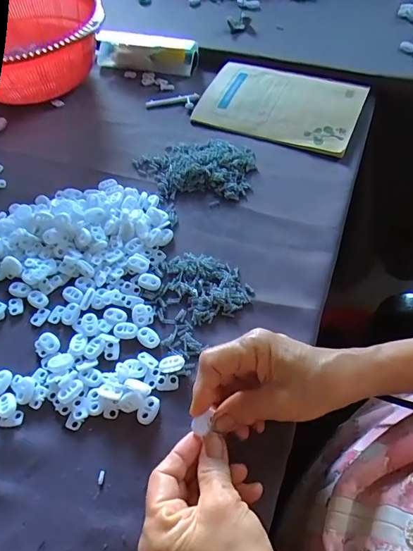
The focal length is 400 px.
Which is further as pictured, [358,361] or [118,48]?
[118,48]

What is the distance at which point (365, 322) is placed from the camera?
2.852 ft

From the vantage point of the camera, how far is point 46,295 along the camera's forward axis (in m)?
0.391

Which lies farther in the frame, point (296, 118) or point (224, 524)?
point (296, 118)

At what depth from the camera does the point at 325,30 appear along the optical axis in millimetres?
703

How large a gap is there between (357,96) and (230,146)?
19.9 centimetres

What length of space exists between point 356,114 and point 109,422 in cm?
47.4

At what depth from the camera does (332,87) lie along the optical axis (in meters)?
0.556

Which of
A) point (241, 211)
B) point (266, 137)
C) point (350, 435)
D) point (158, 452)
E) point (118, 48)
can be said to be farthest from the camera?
point (118, 48)

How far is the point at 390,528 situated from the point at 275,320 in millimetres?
178

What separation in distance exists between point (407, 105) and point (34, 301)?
542 millimetres

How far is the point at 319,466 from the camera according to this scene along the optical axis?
337mm

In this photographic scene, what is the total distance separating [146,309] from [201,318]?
52mm

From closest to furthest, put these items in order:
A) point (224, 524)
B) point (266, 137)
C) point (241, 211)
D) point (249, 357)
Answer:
point (224, 524), point (249, 357), point (241, 211), point (266, 137)

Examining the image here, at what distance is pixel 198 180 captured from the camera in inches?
18.49

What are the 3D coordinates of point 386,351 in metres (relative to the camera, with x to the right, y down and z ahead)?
(0.128, 0.054, 0.277)

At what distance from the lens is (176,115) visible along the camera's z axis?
1.841 ft

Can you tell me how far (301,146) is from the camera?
1.654 feet

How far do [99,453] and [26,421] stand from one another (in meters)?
0.069

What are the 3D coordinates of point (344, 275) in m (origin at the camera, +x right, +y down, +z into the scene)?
(0.310, 0.001, 0.880)

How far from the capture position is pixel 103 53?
64.5 cm

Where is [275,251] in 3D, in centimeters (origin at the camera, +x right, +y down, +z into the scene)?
(7.2, -2.4, 41.1)

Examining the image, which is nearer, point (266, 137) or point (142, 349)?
point (142, 349)
